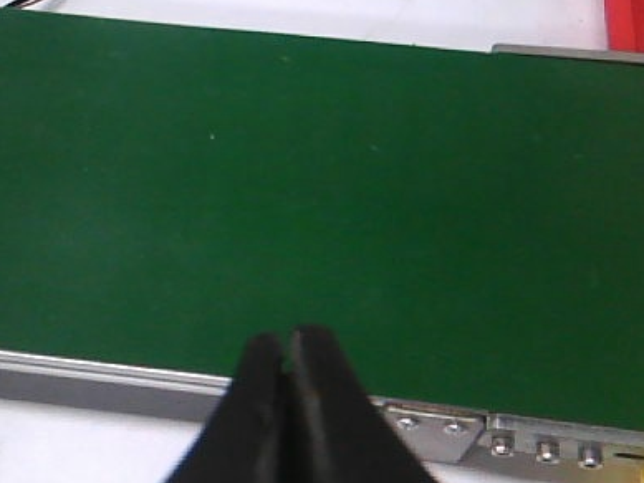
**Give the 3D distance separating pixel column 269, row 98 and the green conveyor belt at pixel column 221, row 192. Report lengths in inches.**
About 1.8 inches

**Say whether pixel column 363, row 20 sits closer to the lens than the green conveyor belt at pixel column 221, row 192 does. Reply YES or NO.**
NO

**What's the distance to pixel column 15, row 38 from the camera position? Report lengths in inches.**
About 13.0 inches

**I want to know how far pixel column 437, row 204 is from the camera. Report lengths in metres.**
About 0.303 metres

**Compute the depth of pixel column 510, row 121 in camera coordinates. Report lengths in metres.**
About 0.317 metres

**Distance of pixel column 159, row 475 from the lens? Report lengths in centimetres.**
About 33.0 centimetres

